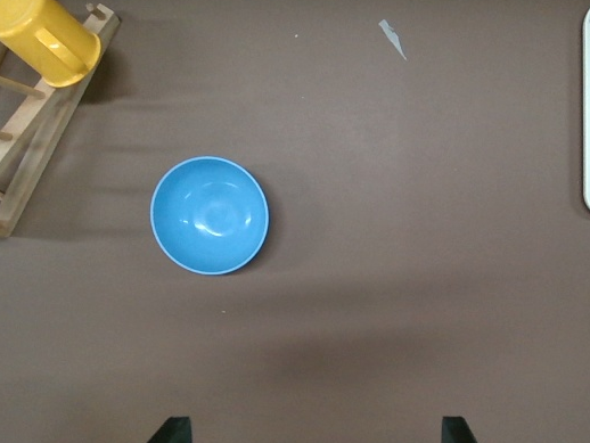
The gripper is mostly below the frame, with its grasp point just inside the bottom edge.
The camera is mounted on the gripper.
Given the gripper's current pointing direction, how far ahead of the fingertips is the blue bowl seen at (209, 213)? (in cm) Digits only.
38.0
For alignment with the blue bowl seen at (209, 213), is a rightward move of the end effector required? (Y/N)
N
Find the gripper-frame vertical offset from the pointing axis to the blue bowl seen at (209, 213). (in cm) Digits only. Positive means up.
8.7
